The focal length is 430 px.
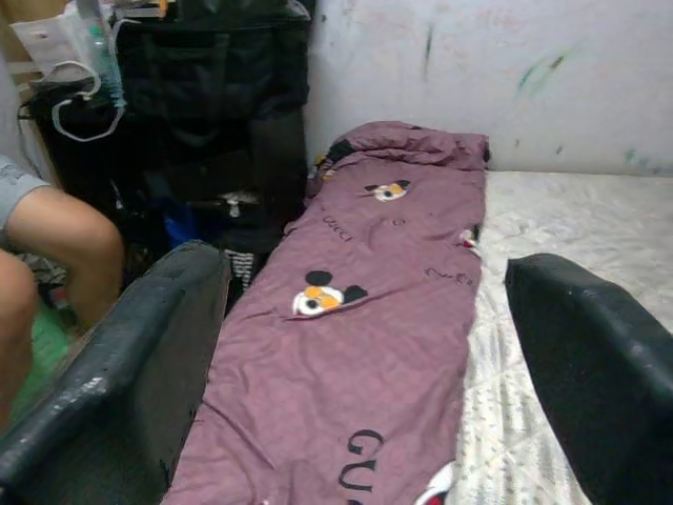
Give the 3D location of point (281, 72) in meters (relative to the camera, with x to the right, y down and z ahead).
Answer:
(-0.125, -0.407, 0.993)

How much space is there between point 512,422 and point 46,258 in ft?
2.870

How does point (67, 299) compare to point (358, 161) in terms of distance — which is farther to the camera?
point (358, 161)

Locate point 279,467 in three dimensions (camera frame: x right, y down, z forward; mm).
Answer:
(-61, 241, 464)

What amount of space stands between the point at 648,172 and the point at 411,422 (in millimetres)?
1081

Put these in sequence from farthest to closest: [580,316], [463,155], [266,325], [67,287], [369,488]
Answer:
[463,155] → [67,287] → [266,325] → [369,488] → [580,316]

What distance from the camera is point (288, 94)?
1.033 metres

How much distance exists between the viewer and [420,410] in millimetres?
520

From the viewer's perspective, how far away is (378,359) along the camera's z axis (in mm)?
607

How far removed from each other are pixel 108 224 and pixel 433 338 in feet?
2.185

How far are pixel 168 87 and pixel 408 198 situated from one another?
0.619 m

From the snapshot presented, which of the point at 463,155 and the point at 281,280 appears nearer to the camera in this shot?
the point at 281,280

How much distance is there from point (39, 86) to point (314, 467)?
1431 millimetres

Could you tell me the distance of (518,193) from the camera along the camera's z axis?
1088 millimetres

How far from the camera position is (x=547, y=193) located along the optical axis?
107.6cm

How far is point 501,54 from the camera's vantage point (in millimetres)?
1132

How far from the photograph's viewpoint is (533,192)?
1088 millimetres

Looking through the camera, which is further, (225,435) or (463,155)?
(463,155)

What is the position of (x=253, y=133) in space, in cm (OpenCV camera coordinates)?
(-19.9, -27.9, 104.9)

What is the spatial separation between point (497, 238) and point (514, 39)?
1.878 feet

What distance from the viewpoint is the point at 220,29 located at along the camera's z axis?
90.9 centimetres

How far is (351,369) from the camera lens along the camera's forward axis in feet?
1.945

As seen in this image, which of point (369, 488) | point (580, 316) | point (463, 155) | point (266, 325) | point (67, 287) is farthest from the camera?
point (463, 155)
